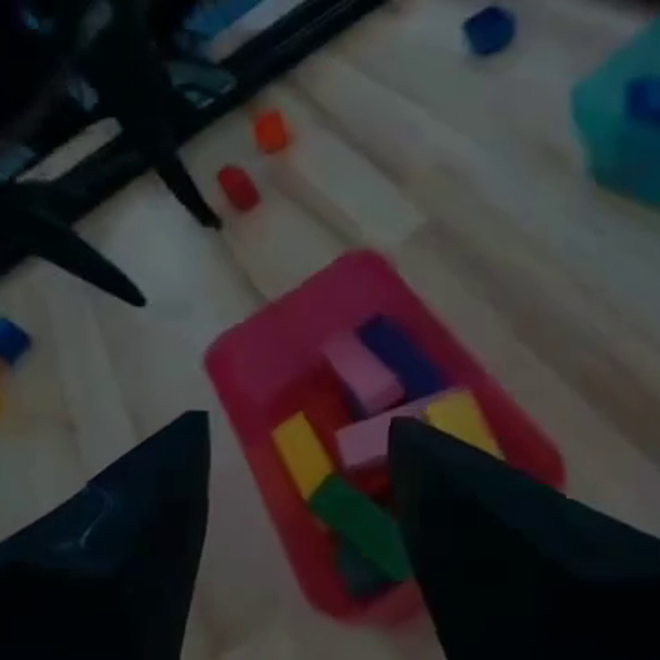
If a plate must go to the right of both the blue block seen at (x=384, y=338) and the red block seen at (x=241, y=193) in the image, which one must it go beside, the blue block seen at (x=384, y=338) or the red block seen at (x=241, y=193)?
The blue block.
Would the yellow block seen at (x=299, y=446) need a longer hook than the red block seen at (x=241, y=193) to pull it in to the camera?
No.
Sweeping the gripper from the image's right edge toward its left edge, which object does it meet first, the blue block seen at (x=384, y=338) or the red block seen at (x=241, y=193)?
The blue block.
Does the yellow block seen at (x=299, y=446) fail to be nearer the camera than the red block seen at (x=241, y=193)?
No.
